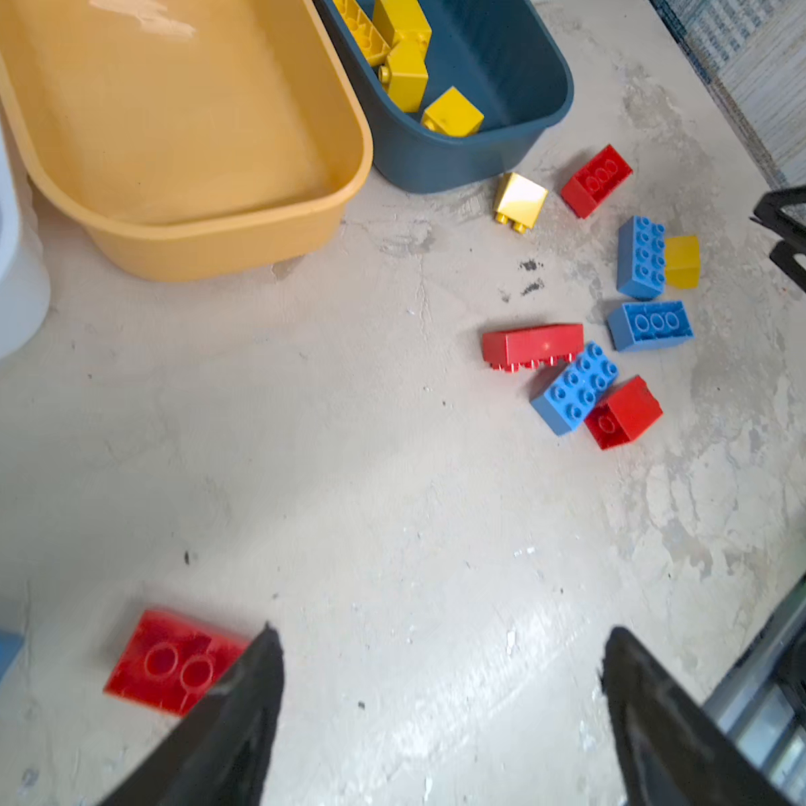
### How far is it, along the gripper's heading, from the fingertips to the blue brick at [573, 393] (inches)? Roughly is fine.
9in

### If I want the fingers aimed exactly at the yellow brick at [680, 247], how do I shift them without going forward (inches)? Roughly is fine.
right by 8in, up by 1in

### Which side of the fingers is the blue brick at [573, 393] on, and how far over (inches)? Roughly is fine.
right by 4in

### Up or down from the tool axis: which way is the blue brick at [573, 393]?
down

